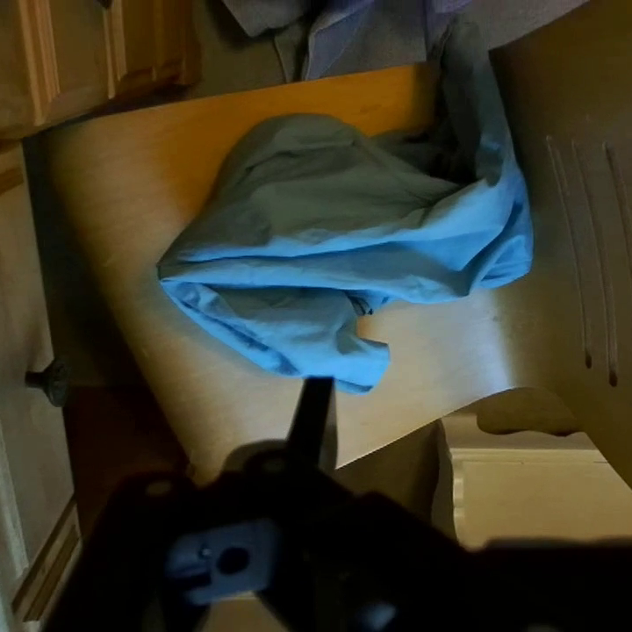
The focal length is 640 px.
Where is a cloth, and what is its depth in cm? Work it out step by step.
Position in the image: (355, 222)
Endpoints: (211, 334), (504, 115)
Apparent size = √((504 - 211)² + (334 - 115)²) = 366 px
Physical size ≈ 30.4 cm
Depth = focal length · physical size / apparent size = 640 · 30.4 / 366 = 53.2 cm
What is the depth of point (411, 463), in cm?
124.7
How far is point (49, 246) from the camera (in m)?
0.937
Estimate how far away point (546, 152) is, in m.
0.512
